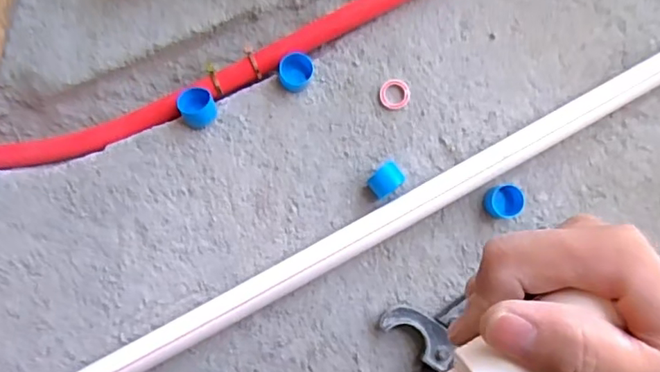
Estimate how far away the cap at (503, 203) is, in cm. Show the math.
Edge pixels: (482, 202), (524, 201)
Real span ≈ 3.6 cm
Span in pixels = √((524 − 482)² + (202 − 201)²) = 42 px
Focal length ≈ 560 px
Distance from the camera = focal length × real span / span in pixels = 560 × 3.6 / 42 = 48.0 cm
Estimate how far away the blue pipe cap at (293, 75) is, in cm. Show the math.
Edge pixels: (295, 52), (295, 92)
Real span ≈ 3.5 cm
Span in pixels = 92 − 52 = 40 px
Distance from the camera = focal length × real span / span in pixels = 560 × 3.5 / 40 = 49.0 cm
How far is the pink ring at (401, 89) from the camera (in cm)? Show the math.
Edge pixels: (378, 94), (410, 94)
Real span ≈ 2.8 cm
Span in pixels = 410 − 378 = 32 px
Distance from the camera = focal length × real span / span in pixels = 560 × 2.8 / 32 = 49.0 cm
